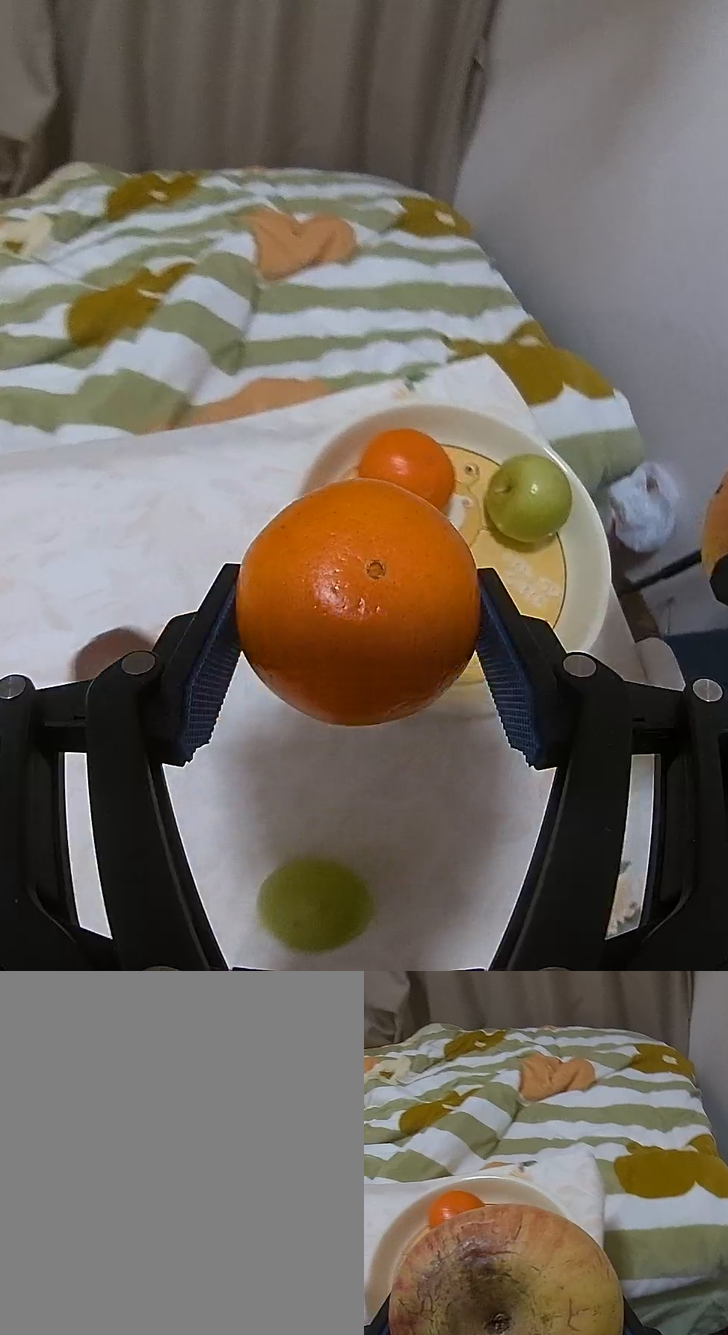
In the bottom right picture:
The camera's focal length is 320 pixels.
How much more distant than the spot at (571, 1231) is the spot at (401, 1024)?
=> 1.14 meters
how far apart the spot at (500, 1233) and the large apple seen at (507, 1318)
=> 0.02 meters
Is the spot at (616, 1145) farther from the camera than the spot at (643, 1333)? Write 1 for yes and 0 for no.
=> 1
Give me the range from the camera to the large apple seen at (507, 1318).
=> 0.07 meters
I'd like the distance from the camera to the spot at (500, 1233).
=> 0.08 meters
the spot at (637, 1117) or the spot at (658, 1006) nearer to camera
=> the spot at (637, 1117)
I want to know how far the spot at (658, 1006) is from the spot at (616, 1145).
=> 0.96 meters
